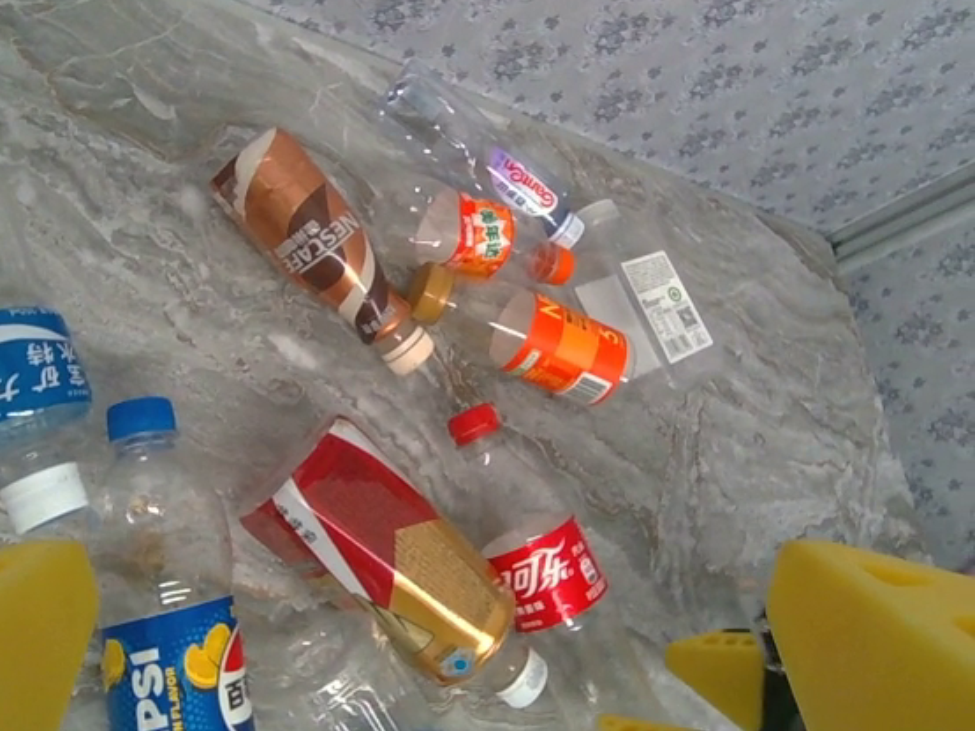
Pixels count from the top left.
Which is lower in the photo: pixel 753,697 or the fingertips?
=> Pixel 753,697
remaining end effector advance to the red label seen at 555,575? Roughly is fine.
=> 21 centimetres
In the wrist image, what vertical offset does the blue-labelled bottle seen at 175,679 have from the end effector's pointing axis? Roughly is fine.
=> Down 17 centimetres
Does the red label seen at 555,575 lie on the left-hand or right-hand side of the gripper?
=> Right
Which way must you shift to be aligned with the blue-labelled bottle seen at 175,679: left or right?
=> Left
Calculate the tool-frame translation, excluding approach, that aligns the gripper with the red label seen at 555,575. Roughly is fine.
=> Right 7 centimetres and down 22 centimetres
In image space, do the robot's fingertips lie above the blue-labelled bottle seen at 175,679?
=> Yes
